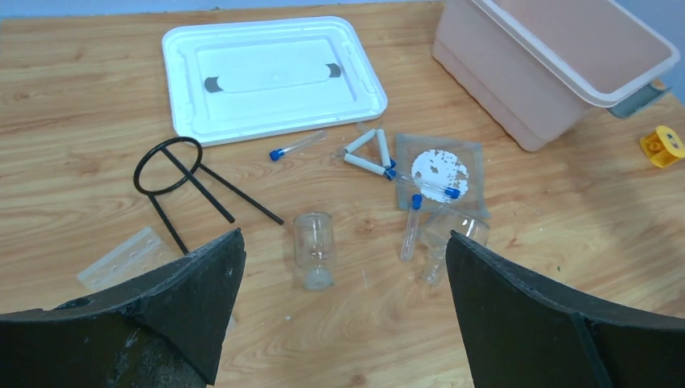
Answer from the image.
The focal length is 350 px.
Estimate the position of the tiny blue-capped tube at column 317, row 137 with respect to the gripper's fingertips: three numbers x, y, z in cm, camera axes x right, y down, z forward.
(-4.1, -10.0, 33.2)
